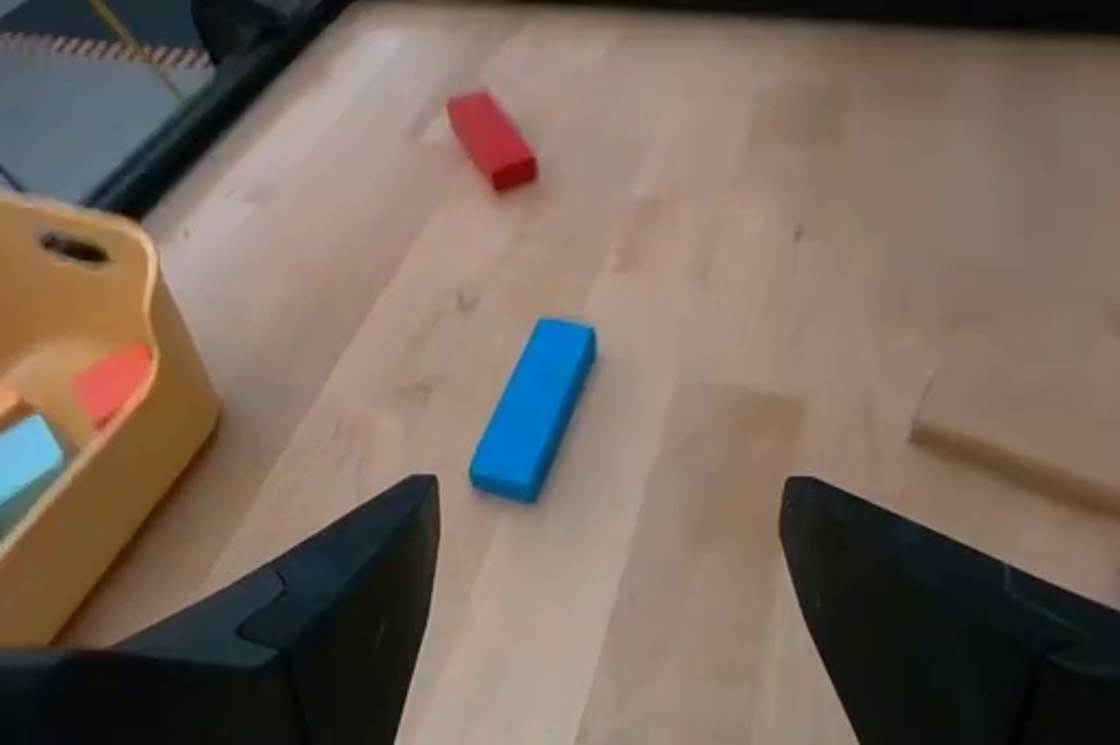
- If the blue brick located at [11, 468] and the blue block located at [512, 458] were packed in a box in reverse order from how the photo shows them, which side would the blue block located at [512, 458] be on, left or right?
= left
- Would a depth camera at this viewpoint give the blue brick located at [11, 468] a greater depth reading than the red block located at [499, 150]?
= no
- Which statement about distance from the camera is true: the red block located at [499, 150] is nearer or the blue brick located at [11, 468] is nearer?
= the blue brick is nearer
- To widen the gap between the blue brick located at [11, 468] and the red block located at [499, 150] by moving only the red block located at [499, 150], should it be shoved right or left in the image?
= right
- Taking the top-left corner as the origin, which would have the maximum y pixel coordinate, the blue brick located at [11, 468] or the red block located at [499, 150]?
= the blue brick
